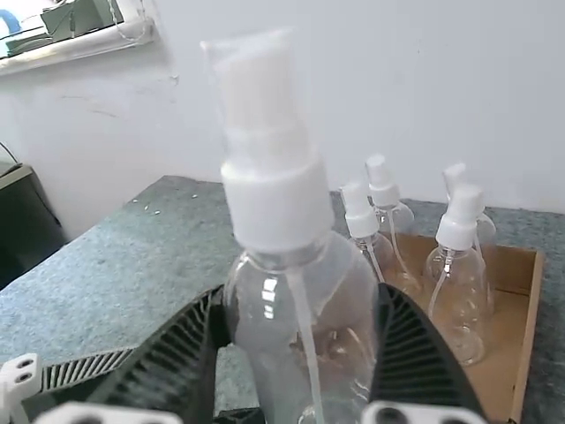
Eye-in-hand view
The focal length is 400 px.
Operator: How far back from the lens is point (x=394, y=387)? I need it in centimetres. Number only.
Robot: 8.6
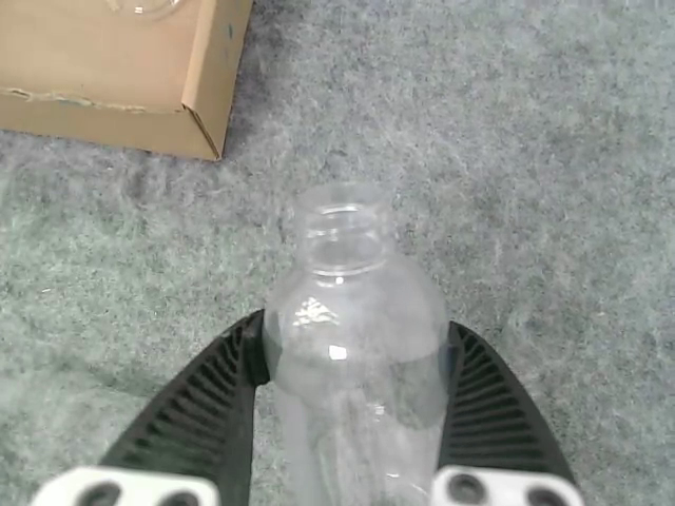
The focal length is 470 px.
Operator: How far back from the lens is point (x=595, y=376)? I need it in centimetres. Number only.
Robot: 20.0
